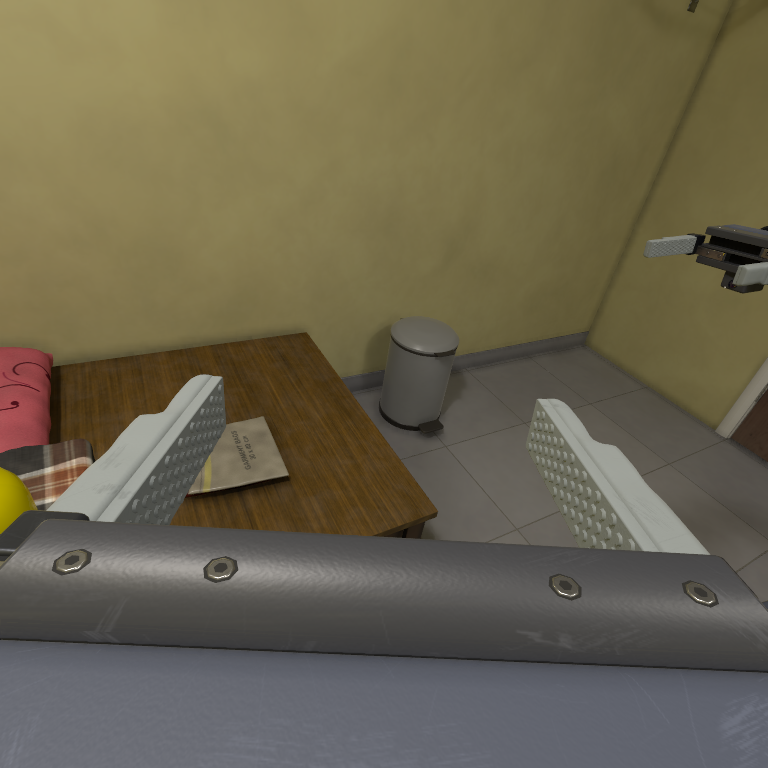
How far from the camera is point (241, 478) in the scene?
3.401ft

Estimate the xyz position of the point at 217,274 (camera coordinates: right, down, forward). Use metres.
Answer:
(-0.500, -0.329, 1.401)

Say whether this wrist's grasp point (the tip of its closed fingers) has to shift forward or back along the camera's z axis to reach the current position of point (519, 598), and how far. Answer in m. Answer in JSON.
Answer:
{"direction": "back", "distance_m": 0.097}

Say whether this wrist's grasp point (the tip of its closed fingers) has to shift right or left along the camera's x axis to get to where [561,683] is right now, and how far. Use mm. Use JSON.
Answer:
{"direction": "right", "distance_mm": 22}

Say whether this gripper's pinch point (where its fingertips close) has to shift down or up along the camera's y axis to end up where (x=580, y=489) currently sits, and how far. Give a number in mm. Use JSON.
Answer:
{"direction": "down", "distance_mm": 18}

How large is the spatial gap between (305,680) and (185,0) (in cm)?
137.6

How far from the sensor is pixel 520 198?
1.790 meters

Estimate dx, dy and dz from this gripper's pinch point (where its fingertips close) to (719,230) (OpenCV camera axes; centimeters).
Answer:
(42.2, -20.2, 42.2)

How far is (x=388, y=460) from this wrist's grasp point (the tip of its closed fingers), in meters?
1.039

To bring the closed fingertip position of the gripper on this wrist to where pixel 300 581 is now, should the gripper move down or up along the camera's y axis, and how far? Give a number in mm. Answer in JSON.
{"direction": "down", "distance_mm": 18}

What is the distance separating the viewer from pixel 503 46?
1421mm

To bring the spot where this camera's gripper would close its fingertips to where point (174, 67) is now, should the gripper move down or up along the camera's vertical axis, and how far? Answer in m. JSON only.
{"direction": "up", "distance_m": 0.743}

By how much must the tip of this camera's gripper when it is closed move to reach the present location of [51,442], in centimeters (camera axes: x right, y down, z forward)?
(-77.4, 12.6, 92.5)

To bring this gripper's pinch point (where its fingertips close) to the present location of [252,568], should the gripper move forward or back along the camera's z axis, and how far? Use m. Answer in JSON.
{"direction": "back", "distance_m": 0.096}

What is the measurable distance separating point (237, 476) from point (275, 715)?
1.052 metres

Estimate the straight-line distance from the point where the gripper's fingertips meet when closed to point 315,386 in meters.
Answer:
1.254

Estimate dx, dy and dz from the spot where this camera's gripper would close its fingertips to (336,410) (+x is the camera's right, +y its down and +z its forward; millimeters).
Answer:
(-133, 65, 1158)

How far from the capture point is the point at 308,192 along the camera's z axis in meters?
1.392

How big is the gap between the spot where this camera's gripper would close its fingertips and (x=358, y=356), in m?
1.698

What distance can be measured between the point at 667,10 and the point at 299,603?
7.486 feet
